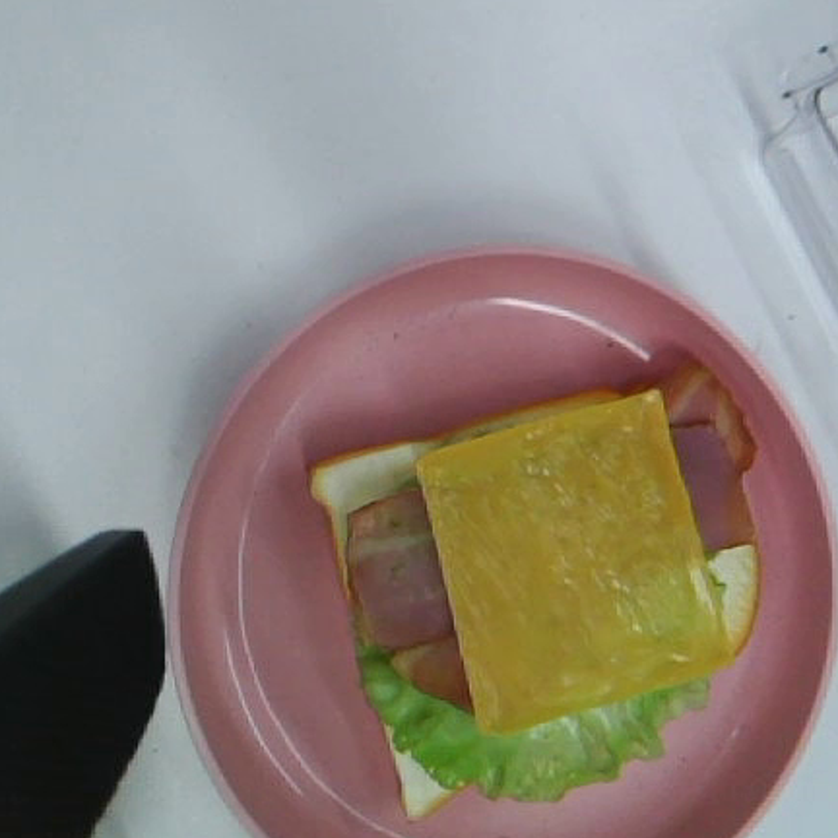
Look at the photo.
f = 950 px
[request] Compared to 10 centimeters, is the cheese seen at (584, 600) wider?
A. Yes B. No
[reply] B
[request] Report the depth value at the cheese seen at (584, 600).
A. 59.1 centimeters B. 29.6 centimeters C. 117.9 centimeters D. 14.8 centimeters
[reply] B
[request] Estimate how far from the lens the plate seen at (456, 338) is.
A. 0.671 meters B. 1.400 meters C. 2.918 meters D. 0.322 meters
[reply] D
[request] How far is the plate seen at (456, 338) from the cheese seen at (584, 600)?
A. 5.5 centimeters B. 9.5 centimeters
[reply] B
